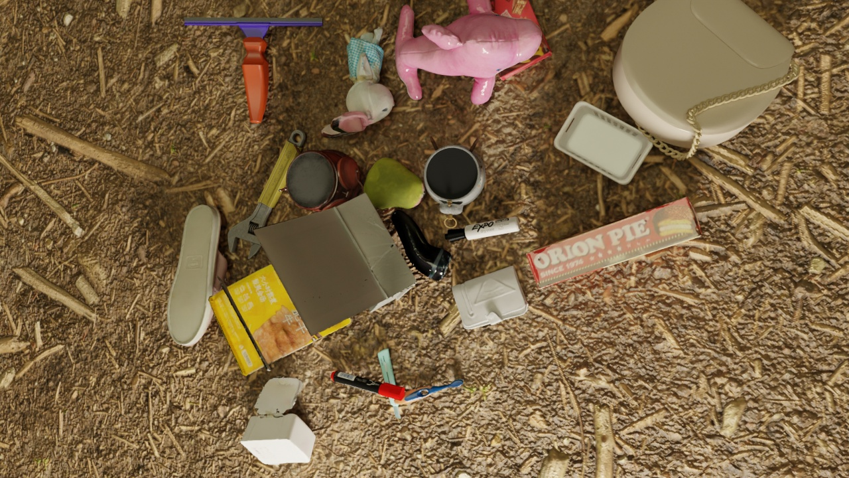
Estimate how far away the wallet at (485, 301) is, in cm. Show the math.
Edges: (458, 310), (521, 288)
Actual size parallel to the image plane ≈ 11.1 cm
Size in the image = sqrt((521 - 458)^2 + (310 - 288)^2) = 67 px
Focal length ≈ 610 px
Distance from the camera = focal length * actual size / size in the image = 610 * 11.1 / 67 = 101.1 cm
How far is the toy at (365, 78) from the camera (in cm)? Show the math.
Edges: (381, 27), (349, 133)
Actual size parallel to the image plane ≈ 18.9 cm
Size in the image = sqrt((381 - 349)^2 + (133 - 27)^2) = 111 px
Distance from the camera = focal length * actual size / size in the image = 610 * 18.9 / 111 = 103.9 cm
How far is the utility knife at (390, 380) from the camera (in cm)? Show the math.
Edges: (382, 349), (397, 418)
Actual size parallel to the image plane ≈ 12.7 cm
Size in the image = sqrt((397 - 382)^2 + (418 - 349)^2) = 71 px
Distance from the camera = focal length * actual size / size in the image = 610 * 12.7 / 71 = 109.1 cm
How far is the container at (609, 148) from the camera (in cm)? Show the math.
Edges: (564, 121), (641, 164)
Actual size parallel to the image plane ≈ 13.4 cm
Size in the image = sqrt((641 - 564)^2 + (164 - 121)^2) = 88 px
Distance from the camera = focal length * actual size / size in the image = 610 * 13.4 / 88 = 92.9 cm
